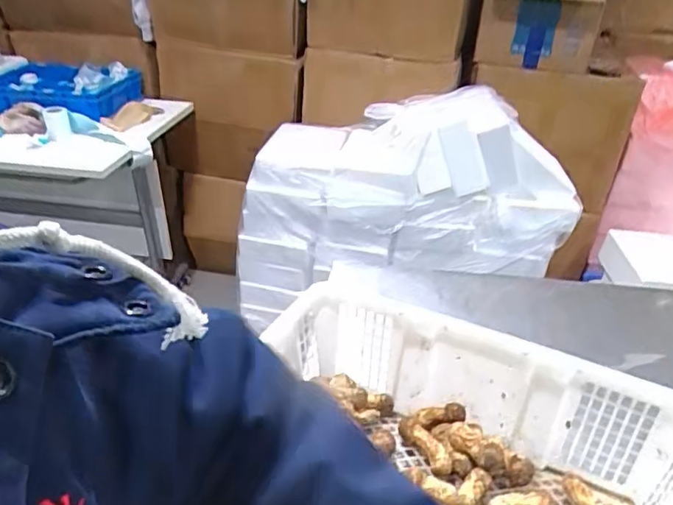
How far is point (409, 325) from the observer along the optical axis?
0.696 m

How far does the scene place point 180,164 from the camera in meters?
2.166

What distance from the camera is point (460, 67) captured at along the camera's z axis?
167.1cm

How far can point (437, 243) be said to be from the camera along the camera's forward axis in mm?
1598

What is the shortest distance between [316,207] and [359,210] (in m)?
0.132

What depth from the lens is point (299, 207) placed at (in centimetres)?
162.5

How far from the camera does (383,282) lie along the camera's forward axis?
1.019 metres

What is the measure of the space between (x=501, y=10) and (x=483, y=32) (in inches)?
9.51

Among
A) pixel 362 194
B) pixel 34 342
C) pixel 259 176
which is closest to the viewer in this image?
pixel 34 342

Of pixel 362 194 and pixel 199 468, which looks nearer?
pixel 199 468

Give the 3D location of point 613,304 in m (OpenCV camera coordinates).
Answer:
(0.490, 0.092, 0.954)

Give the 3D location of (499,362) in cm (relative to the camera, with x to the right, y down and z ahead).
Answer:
(20.0, 13.5, 66.2)

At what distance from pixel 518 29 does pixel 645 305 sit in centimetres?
92.8

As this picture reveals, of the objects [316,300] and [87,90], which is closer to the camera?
[316,300]

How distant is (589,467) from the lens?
2.165 feet

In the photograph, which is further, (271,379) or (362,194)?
(362,194)

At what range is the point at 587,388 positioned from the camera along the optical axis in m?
0.623

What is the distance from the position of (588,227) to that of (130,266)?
1961 mm

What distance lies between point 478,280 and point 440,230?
562 mm

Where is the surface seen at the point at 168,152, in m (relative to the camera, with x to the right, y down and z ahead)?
(-0.653, -0.390, 2.096)

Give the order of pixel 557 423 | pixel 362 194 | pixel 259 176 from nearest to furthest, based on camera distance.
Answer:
pixel 557 423
pixel 362 194
pixel 259 176

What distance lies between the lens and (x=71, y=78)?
189.0cm

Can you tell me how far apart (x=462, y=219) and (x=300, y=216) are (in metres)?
0.476
